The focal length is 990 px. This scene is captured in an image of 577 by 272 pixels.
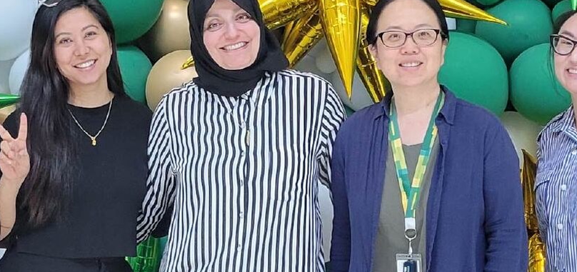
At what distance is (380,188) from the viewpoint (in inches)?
80.4

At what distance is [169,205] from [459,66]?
0.84 m

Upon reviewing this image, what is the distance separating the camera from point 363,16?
266 cm

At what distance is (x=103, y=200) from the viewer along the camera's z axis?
2193 mm

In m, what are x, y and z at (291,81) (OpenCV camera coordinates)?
(0.01, -0.12, 2.19)

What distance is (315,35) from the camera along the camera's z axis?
2.71 metres

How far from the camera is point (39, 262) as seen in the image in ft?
7.08

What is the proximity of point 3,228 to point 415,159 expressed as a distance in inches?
36.1

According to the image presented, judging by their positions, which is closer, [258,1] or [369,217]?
[369,217]

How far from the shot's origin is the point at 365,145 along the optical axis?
81.9 inches

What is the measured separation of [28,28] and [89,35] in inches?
22.5

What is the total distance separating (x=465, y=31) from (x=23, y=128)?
53.3 inches

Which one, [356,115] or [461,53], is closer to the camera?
[356,115]

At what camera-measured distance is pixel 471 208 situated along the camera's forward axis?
201 centimetres

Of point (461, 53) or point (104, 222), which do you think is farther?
point (461, 53)

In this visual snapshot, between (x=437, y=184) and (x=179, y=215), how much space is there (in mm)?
559

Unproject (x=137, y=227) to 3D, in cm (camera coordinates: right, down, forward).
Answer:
(-35, 21, 227)

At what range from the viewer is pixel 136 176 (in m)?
2.23

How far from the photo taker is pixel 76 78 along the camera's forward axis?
86.8 inches

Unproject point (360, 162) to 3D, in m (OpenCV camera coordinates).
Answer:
(0.15, 0.06, 2.07)

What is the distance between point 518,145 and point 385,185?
830 mm
